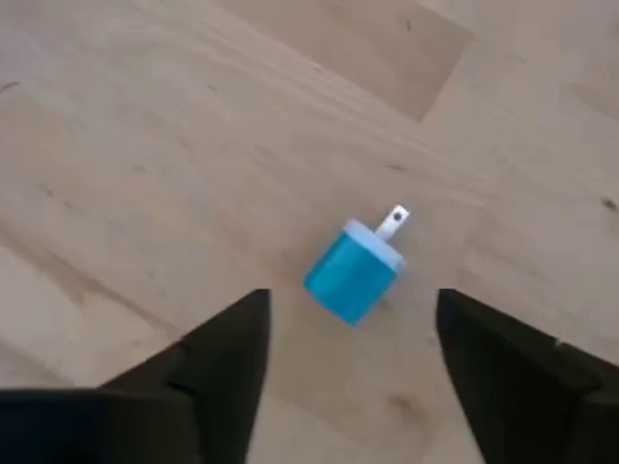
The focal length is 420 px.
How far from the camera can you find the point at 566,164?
19.3cm

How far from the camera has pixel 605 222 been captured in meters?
0.191

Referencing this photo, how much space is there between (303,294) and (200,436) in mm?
136

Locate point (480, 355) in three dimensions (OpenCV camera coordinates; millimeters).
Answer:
(34, 25, 83)

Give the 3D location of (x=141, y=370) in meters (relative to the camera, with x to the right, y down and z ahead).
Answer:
(-0.026, 0.021, 0.064)

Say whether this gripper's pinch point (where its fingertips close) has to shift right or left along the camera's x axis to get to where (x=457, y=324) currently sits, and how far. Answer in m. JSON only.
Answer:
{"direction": "right", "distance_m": 0.021}

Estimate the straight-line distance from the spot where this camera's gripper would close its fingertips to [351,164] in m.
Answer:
0.102

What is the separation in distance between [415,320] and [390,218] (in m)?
0.049

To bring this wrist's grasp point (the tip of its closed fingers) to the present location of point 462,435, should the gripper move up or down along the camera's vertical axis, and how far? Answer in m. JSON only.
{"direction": "down", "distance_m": 0.075}

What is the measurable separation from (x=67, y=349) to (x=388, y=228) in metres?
0.162

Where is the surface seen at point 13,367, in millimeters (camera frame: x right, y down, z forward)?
(-141, 65, 199)

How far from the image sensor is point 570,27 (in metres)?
0.195

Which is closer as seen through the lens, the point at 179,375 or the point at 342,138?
the point at 179,375

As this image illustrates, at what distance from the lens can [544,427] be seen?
0.064m

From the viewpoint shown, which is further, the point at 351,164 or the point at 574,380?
the point at 351,164

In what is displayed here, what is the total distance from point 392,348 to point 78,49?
20.6cm

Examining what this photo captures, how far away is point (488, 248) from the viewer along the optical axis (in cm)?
19.3

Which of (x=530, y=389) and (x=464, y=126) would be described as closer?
(x=530, y=389)

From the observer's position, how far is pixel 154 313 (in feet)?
0.650

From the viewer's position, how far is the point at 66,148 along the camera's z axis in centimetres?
20.0

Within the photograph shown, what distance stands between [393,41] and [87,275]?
18.3 cm

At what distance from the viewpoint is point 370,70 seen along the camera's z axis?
198 mm

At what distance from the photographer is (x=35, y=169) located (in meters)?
0.200

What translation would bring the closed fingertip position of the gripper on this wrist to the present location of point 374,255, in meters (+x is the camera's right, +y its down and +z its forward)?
(0.014, -0.009, 0.059)

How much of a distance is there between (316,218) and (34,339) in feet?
0.481
